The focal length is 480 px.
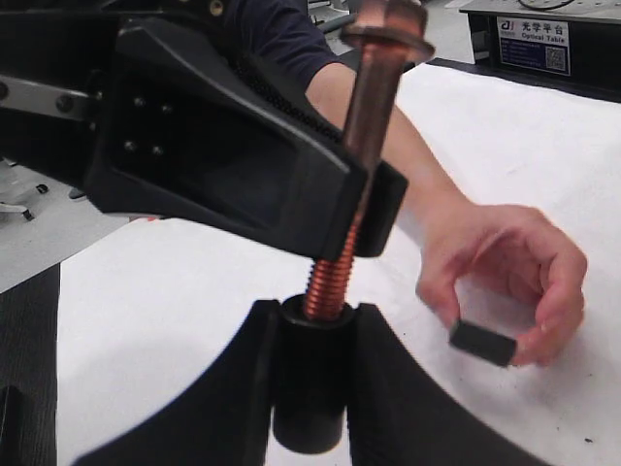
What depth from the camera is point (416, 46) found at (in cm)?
9.4

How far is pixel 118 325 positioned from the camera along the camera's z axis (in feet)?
1.570

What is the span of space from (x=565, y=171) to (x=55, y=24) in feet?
1.350

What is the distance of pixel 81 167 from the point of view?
5.10 inches

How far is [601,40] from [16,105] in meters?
0.611

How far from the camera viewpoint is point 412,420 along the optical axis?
0.243 feet

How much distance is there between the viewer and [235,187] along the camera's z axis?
112 mm

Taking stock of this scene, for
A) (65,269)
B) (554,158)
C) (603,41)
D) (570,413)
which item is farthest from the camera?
(65,269)

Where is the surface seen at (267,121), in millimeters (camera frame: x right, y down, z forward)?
(-11, -20, 104)

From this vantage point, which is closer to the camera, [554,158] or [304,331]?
[304,331]

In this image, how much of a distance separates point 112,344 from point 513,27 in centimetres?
62.8

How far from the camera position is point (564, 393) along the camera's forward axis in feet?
0.885

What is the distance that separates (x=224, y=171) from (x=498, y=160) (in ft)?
1.331

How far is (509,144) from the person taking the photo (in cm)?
48.0

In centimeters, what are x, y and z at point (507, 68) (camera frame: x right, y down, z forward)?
(27.9, -21.0, 69.9)

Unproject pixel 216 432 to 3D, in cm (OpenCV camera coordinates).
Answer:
(-1.5, 3.2, 7.0)

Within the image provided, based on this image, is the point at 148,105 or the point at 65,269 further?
the point at 65,269

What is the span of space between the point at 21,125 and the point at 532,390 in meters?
0.282

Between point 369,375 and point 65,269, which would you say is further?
point 65,269

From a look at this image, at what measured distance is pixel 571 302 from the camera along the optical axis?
0.257 m

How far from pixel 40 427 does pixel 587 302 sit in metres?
0.437

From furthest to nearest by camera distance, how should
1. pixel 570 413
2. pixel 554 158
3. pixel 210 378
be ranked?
pixel 554 158 → pixel 570 413 → pixel 210 378

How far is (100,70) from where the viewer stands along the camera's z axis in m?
0.126
